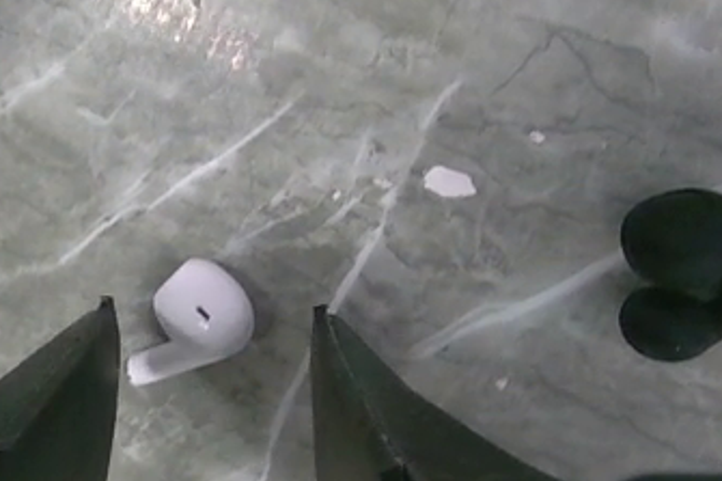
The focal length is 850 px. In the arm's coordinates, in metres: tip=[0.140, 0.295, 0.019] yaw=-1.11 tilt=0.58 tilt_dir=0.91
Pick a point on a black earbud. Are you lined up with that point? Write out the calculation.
Black earbud: at (697, 272)
Where the gripper would land: (212, 331)
Error right in the image: about 0.075 m
Error up in the image: about 0.020 m
Image right, in the arm's axes = (cos(yaw), sin(yaw)) = (cos(-1.11), sin(-1.11)) = (0.445, -0.896)
Image up, in the arm's axes = (-sin(yaw), cos(yaw)) = (0.896, 0.445)
Move = error right * image right + error up * image up = 0.075 * (0.445, -0.896) + 0.020 * (0.896, 0.445) = (0.051, -0.058) m
New position = tip + move = (0.140, 0.295) + (0.051, -0.058) = (0.191, 0.237) m
Distance to move = sqrt(0.051^2 + (-0.058)^2) = 0.077 m
Lined up (within 0.02 m)? 0.077 >= 0.02, so no
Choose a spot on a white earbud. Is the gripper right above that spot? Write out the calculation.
White earbud: at (201, 311)
Where the gripper would land: (212, 331)
Error right in the image: about -0.001 m
Error up in the image: about 0.004 m
Image right, in the arm's axes = (cos(yaw), sin(yaw)) = (cos(-1.11), sin(-1.11)) = (0.445, -0.896)
Image up, in the arm's axes = (-sin(yaw), cos(yaw)) = (0.896, 0.445)
Move = error right * image right + error up * image up = -0.001 * (0.445, -0.896) + 0.004 * (0.896, 0.445) = (0.003, 0.003) m
New position = tip + move = (0.140, 0.295) + (0.003, 0.003) = (0.143, 0.298) m
Distance to move = sqrt(0.003^2 + 0.003^2) = 0.004 m
Lined up (within 0.02 m)? 0.004 < 0.02, so yes
